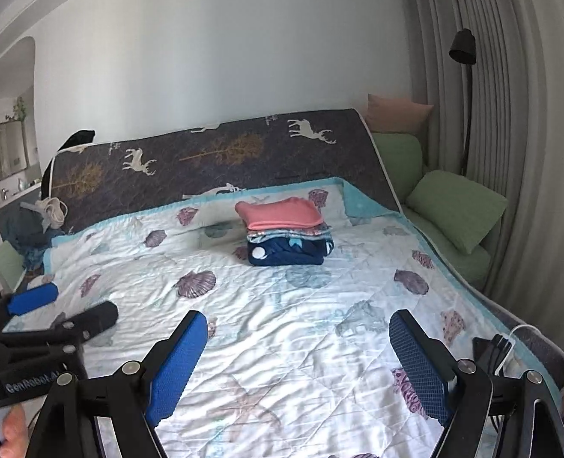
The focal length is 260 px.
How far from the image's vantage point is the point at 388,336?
42.5 cm

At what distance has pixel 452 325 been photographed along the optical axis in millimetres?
469

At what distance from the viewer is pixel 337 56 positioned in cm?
132.3

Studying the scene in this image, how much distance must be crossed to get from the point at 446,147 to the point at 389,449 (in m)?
1.481

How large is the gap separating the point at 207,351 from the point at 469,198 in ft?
3.635

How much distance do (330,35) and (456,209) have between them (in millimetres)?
1216

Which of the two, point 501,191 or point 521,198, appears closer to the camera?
point 521,198

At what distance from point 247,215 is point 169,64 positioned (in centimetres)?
127.7

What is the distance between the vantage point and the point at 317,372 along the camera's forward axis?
353 mm

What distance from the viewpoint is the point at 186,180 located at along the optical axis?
122.7cm

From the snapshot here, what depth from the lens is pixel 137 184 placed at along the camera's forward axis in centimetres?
122.8

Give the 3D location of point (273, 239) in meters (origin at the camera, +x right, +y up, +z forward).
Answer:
(-0.020, -0.024, 0.627)

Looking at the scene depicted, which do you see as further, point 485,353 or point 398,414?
point 485,353

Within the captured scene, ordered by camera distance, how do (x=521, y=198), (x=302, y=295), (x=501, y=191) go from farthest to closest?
(x=501, y=191) > (x=521, y=198) > (x=302, y=295)

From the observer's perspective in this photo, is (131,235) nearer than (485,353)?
No

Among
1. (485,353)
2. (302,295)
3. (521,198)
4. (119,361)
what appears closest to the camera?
(485,353)

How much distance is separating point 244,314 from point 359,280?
29.3 cm

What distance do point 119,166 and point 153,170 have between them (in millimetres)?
245

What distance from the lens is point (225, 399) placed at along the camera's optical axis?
31.2 centimetres

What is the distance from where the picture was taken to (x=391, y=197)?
3.790ft

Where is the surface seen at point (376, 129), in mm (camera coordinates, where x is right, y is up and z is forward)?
(528, 573, 1363)

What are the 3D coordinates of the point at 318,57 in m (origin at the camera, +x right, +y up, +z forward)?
(0.197, 1.022, 1.322)

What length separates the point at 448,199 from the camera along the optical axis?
1.017 metres
